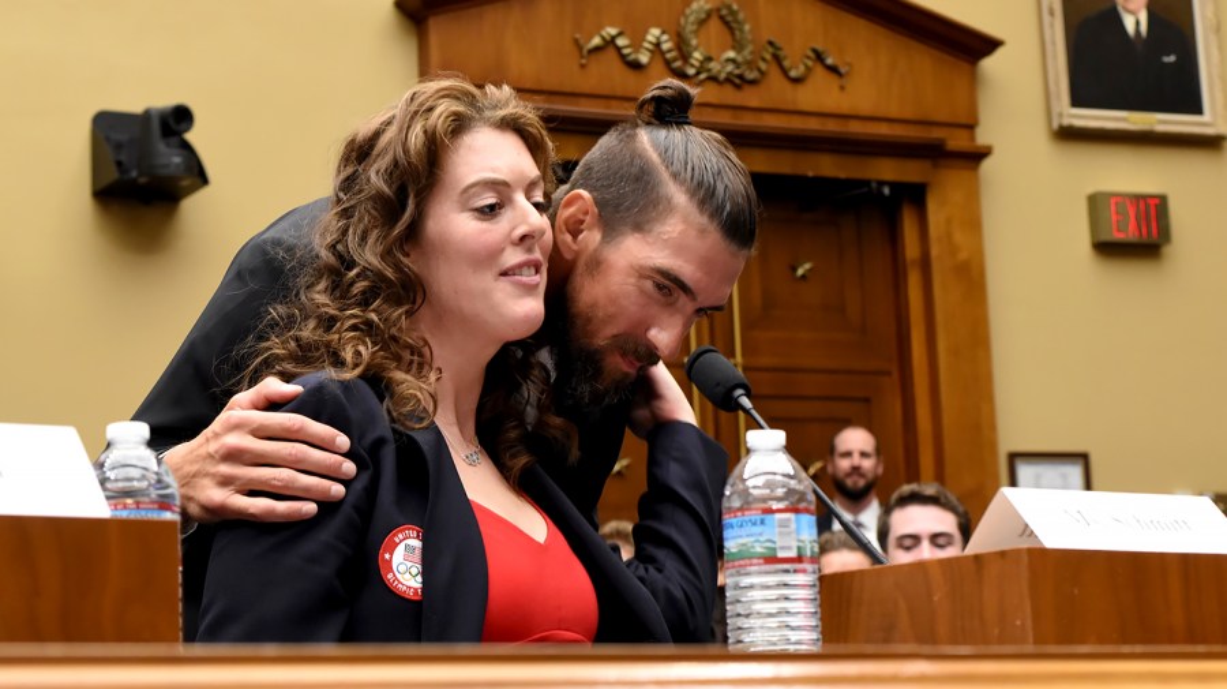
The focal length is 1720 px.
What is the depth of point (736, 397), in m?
2.562
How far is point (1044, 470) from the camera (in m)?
6.691
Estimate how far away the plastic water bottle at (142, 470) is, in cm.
156.6
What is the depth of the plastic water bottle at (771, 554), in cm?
172.3
